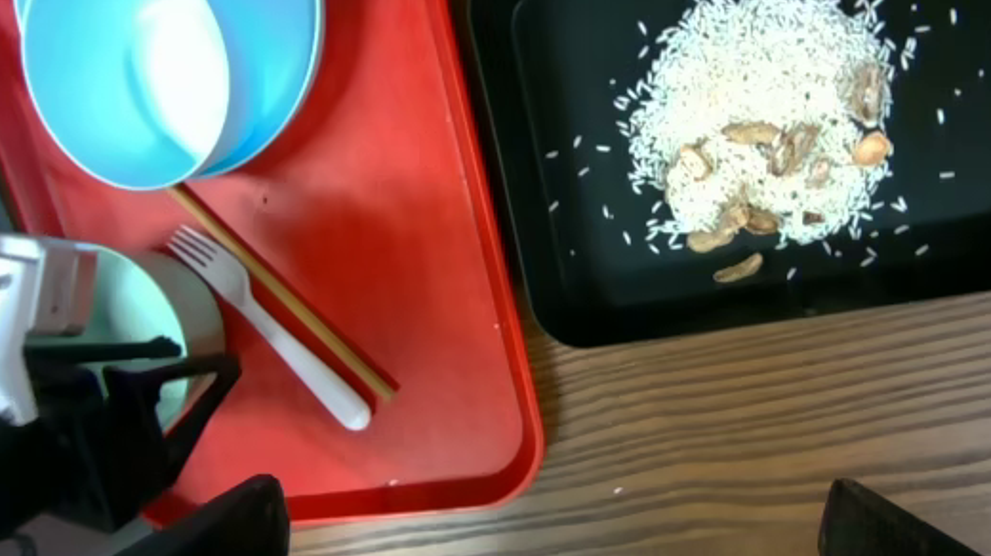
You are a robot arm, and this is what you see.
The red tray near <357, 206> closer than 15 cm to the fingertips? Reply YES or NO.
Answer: NO
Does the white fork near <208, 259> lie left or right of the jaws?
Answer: Going by the photo, left.
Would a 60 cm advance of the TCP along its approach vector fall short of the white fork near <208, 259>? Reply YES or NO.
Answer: NO
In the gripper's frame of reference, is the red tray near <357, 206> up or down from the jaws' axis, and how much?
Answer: Go 3.6 cm down.
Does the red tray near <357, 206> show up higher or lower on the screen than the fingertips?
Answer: In the picture, the red tray near <357, 206> appears higher than the fingertips.
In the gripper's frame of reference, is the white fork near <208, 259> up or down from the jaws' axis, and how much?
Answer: Move 7.1 cm down.
